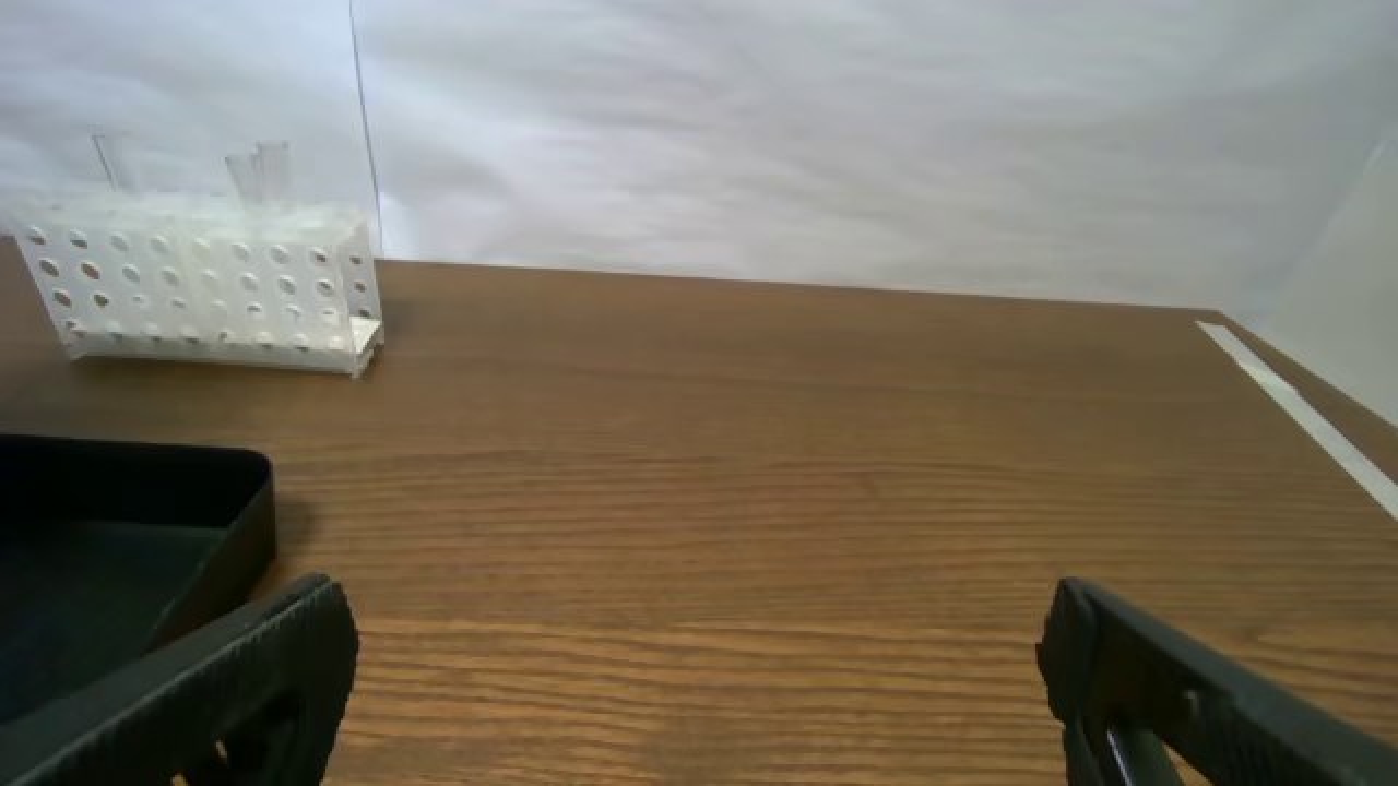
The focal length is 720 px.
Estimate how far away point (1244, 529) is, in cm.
41.3
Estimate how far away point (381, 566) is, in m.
0.326
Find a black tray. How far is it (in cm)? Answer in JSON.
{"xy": [138, 533], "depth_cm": 33.1}
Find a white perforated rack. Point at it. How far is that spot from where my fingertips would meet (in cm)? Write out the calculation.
Where the fingertips would meet: at (697, 619), depth: about 9.9 cm
White perforated rack: at (182, 276), depth: about 41.5 cm
Ahead = object depth - fingertip depth = 41.5 - 9.9 = 31.6 cm
Right of the fingertips: about -30.0 cm
Down from the fingertips: about -10.3 cm
Total distance = sqrt(ahead^2 + right^2 + down^2) = sqrt(31.6^2 + (-30.0)^2 + (-10.3)^2) = 44.8 cm
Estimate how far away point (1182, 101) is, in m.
0.584
